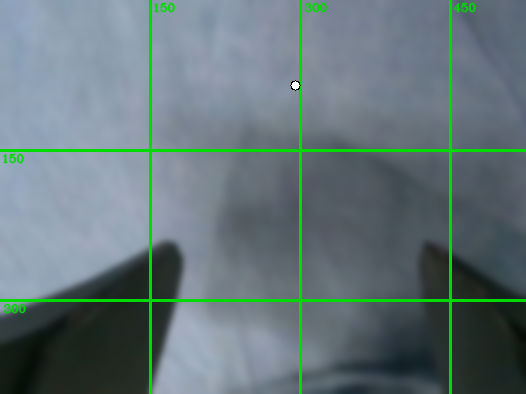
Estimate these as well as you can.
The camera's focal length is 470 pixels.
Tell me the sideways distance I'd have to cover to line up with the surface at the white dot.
0.2 cm to the left or so.
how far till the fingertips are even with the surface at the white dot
Still 4.7 cm.
